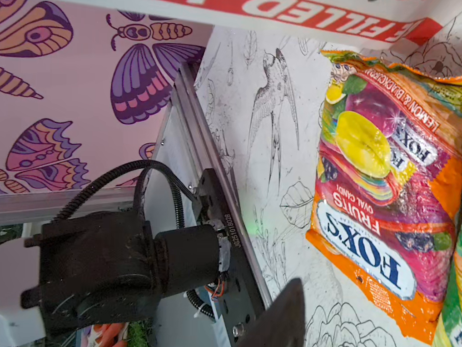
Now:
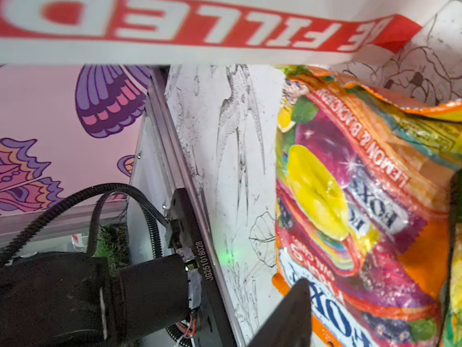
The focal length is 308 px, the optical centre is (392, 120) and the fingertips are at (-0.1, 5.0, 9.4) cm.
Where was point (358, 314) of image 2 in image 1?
[391, 236]
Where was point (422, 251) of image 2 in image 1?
[445, 178]
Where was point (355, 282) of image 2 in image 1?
[392, 208]
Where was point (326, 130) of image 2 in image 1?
[375, 97]
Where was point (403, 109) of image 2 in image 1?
[436, 79]
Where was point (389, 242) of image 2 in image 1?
[422, 172]
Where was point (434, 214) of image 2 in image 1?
[455, 151]
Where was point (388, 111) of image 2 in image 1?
[424, 81]
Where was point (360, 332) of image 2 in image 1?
[389, 257]
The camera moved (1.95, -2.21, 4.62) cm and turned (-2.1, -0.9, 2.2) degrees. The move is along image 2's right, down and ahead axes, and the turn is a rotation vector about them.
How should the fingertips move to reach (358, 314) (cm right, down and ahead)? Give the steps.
Same point in image 1: (391, 236)
Lens distortion: small
Corrected for the turn = (391, 236) rotated by (2.1, 0.9, -2.2) degrees = (400, 223)
Disparity in y = 223 − 314 = -91 px
Pixels from centre = 223 − 120 = 103 px
Depth = (focal length × move down − pixels from centre × move ahead) ÷ disparity = (308 × (-2.21) − 103 × 4.62) ÷ (-91) = (-680.68 − 475.86) ÷ (-91) = -1156.54 ÷ (-91) = 12.7 cm
Right of the camera ≈ -1.4 cm
Down from the camera ≈ 7.5 cm
From the fingertips = (right, down, depth) − fingertips = (-1.4, 7.5, 12.7) − (-0.1, 5.0, 9.4) = (-1.3, 2.5, 3.3) cm
If I closed now, would that point be between the fingertips? no
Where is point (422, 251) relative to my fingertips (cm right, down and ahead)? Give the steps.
Same point in image 1: (445, 178)
Lens distortion: small
Corrected for the turn = (445, 178) rotated by (2.1, 0.9, -2.2) degrees = (452, 164)
Disparity in y = 164 − 251 = -87 px
Pixels from centre = 164 − 120 = 44 px
Depth = (focal length × move down − pixels from centre × move ahead) ÷ disparity = (308 × (-2.21) − 44 × 4.62) ÷ (-87) = (-680.68 − 203.28) ÷ (-87) = -883.96 ÷ (-87) = 10.2 cm
Right of the camera ≈ 1.0 cm
Down from the camera ≈ 4.0 cm
From the fingertips = (right, down, depth) − fingertips = (1.0, 4.0, 10.2) − (-0.1, 5.0, 9.4) = (1.1, -1.0, 0.8) cm
If I closed now, would that point be between the fingertips? maybe
